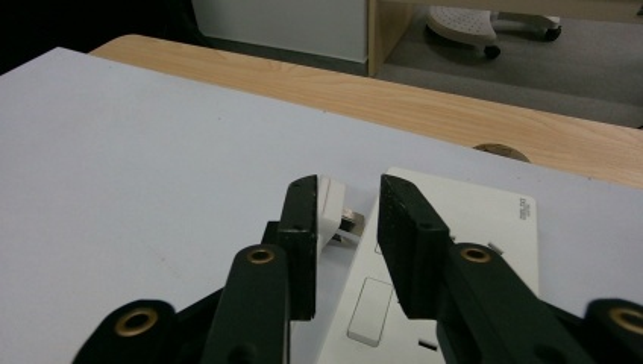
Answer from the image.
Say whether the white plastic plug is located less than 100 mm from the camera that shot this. No
